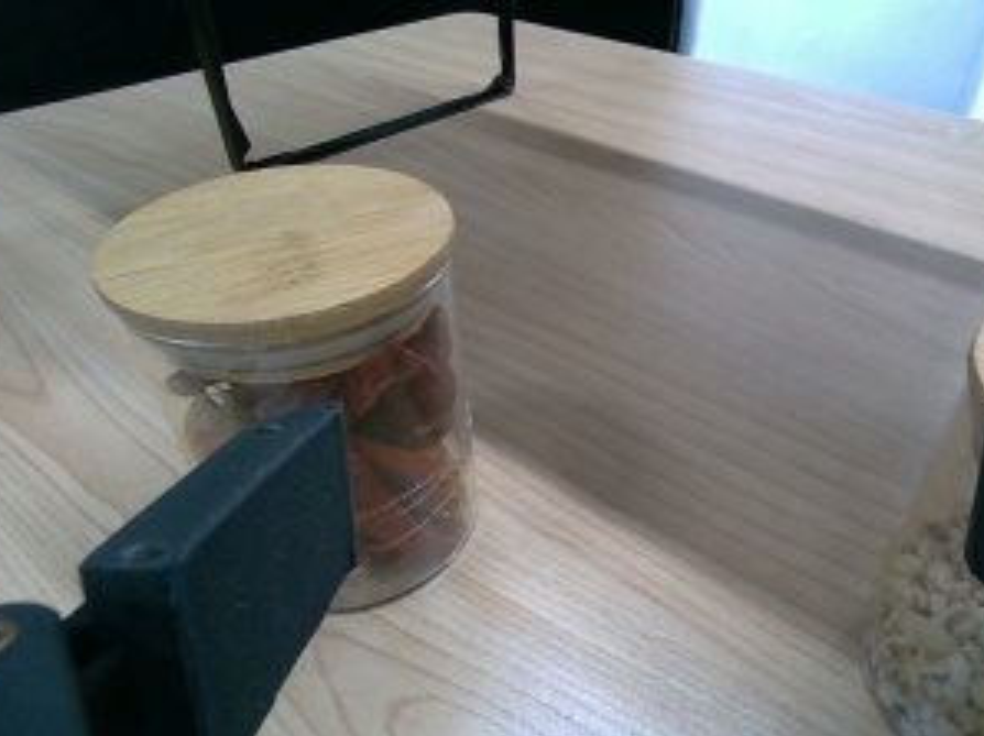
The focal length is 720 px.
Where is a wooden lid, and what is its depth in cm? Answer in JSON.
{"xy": [279, 255], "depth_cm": 13.4}
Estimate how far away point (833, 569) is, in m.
0.186
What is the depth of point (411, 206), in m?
0.151
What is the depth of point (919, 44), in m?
1.598
